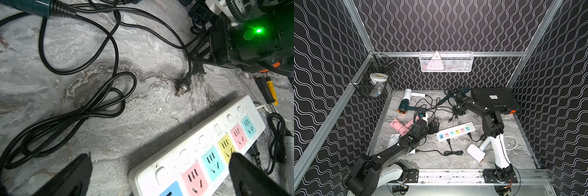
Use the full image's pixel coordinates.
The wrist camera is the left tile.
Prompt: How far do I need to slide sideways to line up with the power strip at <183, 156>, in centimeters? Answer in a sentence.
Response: The off-center distance of the power strip at <183, 156> from the gripper centerline is 3.1 cm to the right.

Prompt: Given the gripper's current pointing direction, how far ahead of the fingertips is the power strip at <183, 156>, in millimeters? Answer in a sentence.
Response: For the fingertips to be even with the power strip at <183, 156>, the arm must advance 71 mm.

